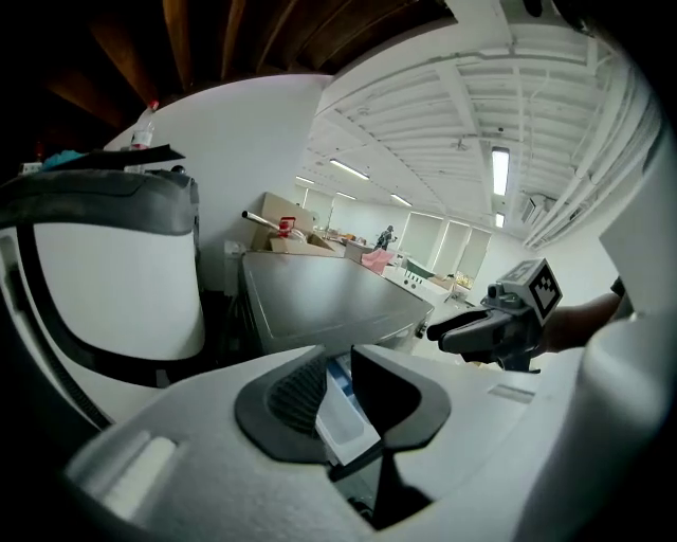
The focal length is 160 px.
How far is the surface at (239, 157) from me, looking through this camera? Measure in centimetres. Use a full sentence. The distance from the camera to the surface at (239, 157) is 107.6 centimetres.
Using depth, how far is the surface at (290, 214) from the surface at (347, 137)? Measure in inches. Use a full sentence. The segment joining the surface at (290, 214) and the surface at (347, 137) has a length of 93.0 inches.
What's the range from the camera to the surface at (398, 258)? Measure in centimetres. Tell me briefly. The surface at (398, 258) sits 615.6 centimetres from the camera.
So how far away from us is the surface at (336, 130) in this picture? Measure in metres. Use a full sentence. Seen from the camera, the surface at (336, 130) lies at a depth of 2.420 metres.
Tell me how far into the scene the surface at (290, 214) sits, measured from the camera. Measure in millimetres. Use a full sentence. Looking through the camera, the surface at (290, 214) is about 1504 millimetres away.
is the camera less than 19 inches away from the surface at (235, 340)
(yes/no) No
